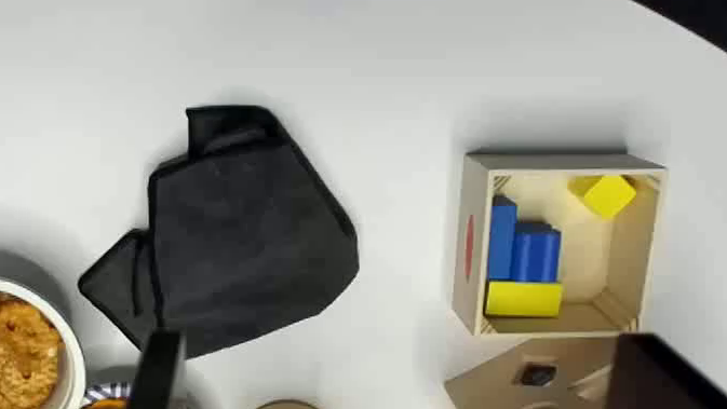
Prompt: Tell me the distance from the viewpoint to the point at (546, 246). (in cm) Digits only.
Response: 64.4

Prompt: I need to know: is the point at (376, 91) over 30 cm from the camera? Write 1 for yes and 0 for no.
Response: 1

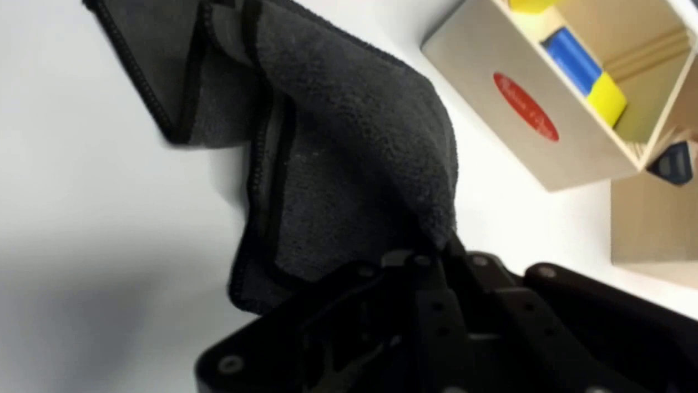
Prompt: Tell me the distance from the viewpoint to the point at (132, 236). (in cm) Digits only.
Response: 18.1

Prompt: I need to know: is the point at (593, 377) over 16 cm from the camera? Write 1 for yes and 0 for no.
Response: 0

